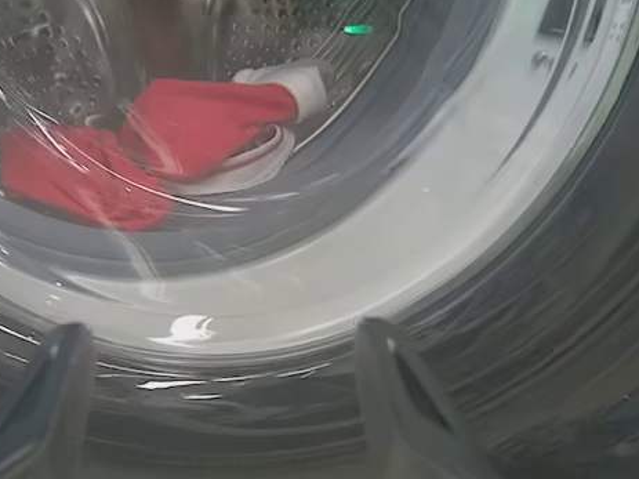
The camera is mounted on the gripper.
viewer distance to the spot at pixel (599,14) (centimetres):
32.5
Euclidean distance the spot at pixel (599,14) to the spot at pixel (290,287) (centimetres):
19.7
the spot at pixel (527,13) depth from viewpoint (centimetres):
32.4
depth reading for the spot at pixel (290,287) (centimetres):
36.2
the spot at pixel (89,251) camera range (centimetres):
33.2
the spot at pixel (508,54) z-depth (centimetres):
33.3
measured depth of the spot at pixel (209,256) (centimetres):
34.9
